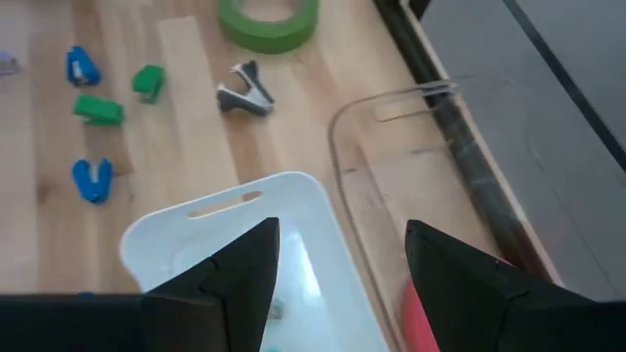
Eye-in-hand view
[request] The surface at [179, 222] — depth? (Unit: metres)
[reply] 0.227 metres
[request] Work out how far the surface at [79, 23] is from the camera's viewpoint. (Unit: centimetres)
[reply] 34.7 centimetres
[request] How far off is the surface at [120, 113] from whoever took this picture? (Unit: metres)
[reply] 0.307 metres
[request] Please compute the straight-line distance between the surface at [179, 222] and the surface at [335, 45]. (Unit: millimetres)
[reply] 271 millimetres
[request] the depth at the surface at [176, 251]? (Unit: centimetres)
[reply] 26.5 centimetres
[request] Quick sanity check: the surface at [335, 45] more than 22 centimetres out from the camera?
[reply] yes
